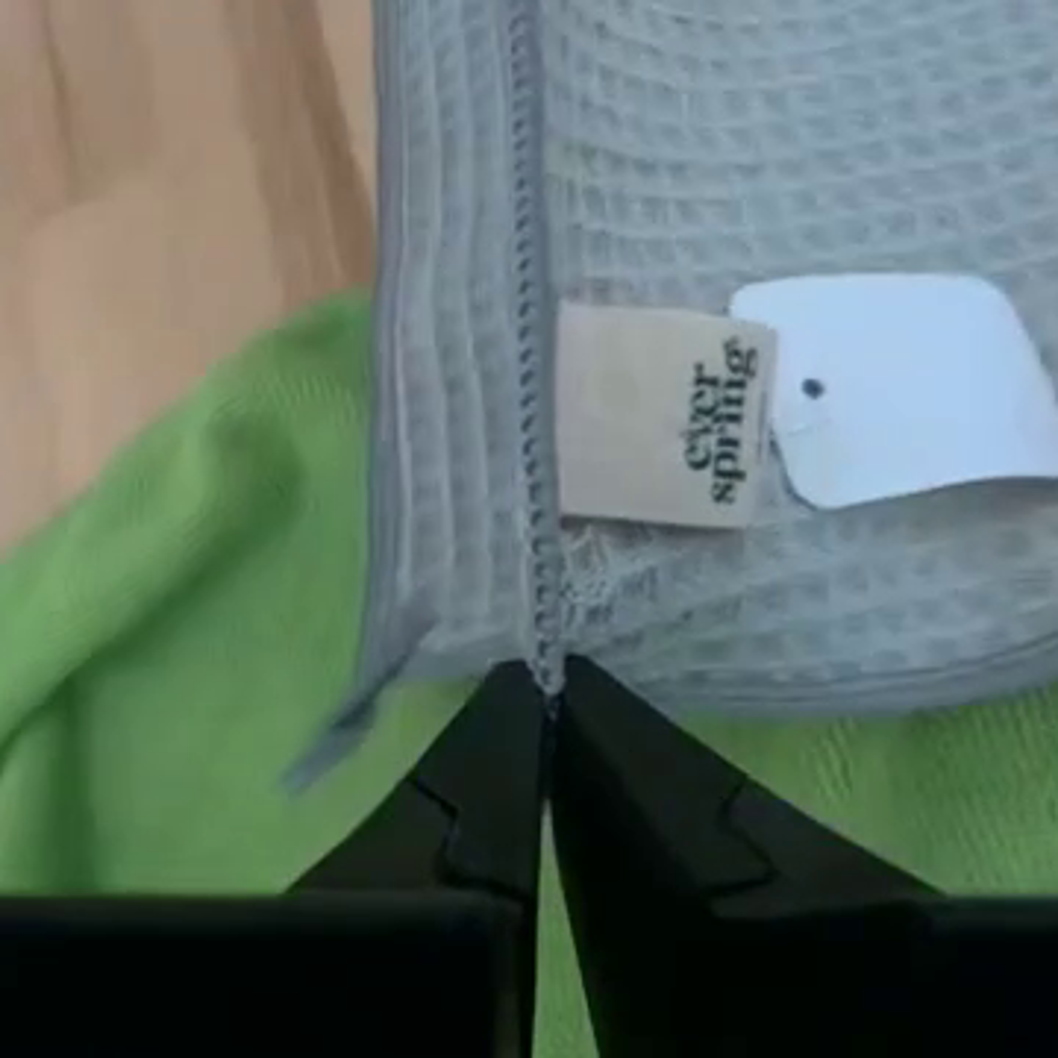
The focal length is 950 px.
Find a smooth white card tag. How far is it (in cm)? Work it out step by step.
Location: (915, 409)
Opposite edges: (773, 398), (1041, 365)
Size in pixels = √((1041 − 773)² + (398 − 365)²) = 270 px
Real size ≈ 4.0 cm
Distance = focal length × real size / size in pixels = 950 × 4.0 / 270 = 14.1 cm
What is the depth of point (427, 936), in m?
0.04
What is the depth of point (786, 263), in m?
0.15
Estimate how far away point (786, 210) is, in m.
0.16
